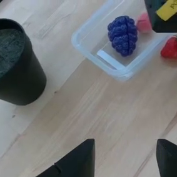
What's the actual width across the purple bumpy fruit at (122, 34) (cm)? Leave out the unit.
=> 4.6
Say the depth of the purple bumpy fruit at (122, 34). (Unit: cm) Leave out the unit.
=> 31.5
